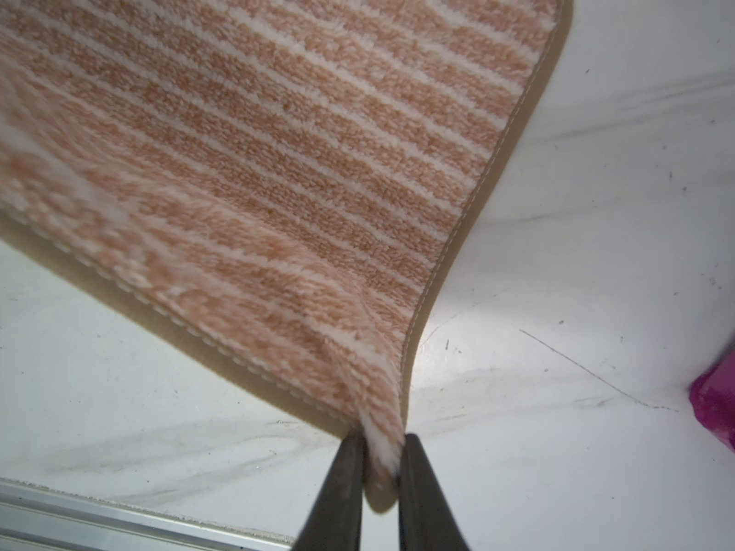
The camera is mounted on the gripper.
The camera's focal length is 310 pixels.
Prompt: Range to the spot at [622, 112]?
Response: Approximately 5.1 in

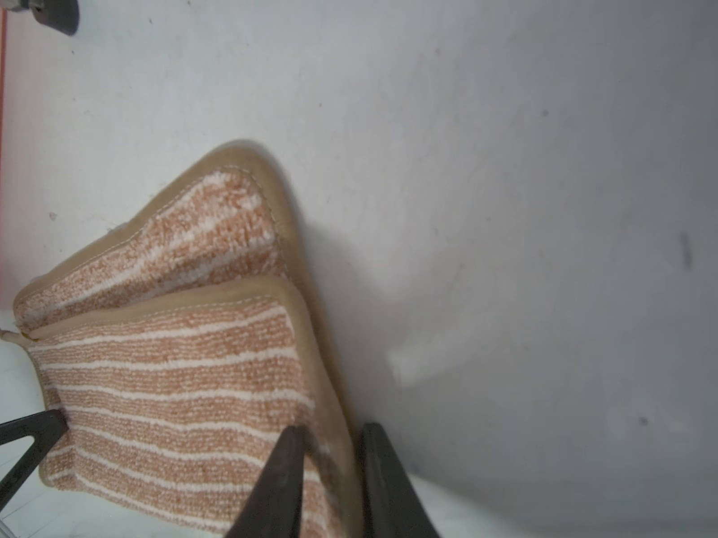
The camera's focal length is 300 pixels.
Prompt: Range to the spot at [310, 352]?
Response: Approximately 3.4 in

